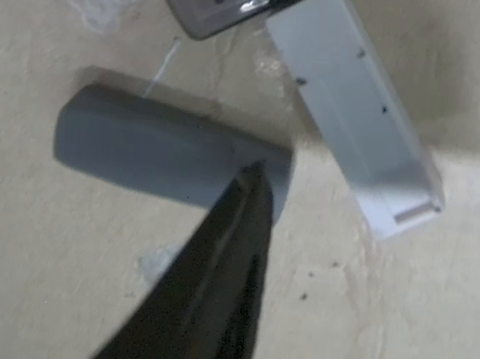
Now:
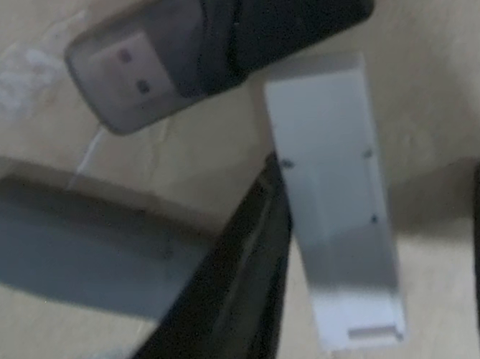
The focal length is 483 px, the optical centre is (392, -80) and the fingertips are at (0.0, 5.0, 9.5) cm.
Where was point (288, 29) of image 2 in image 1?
out of view
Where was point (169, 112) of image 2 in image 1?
[238, 20]
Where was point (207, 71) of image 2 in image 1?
out of view
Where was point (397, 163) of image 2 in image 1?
[425, 75]
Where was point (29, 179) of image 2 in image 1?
[113, 86]
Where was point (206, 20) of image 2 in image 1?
out of view
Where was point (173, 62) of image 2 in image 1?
out of view
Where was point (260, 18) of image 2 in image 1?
out of view
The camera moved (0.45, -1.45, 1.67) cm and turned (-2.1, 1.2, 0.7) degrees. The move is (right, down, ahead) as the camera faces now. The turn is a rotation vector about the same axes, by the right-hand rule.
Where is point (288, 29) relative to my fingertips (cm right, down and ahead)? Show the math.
Same point in image 1: out of view, so can't triangulate
Depth ≈ 7.8 cm
Right of the camera ≈ -1.7 cm
Down from the camera ≈ 1.6 cm
From the fingertips = (right, down, depth) − fingertips = (-1.7, 1.6, 7.8) − (0.0, 5.0, 9.5) = (-1.7, -3.4, -1.7) cm
Between the fingers? no
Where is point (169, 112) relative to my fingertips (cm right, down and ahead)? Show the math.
Same point in image 1: (238, 20)
Lens distortion: small
Corrected for the turn = (238, 20) rotated by (2.1, -1.2, -0.7) degrees = (229, 4)
Parallax in y = 4 − 112 = -108 px
Pixels from centre = 4 − (-80) = 84 px
Depth = (focal length × move down − pixels from centre × move ahead) ÷ parallax = (483 × (-1.45) − 84 × 1.67) ÷ (-108) = (-700.35 − 140.28) ÷ (-108) = -840.63 ÷ (-108) = 7.8 cm
Right of the camera ≈ -3.6 cm
Down from the camera ≈ 2.9 cm
From the fingertips = (right, down, depth) − fingertips = (-3.6, 2.9, 7.8) − (0.0, 5.0, 9.5) = (-3.6, -2.1, -1.7) cm
Between the fingers? no
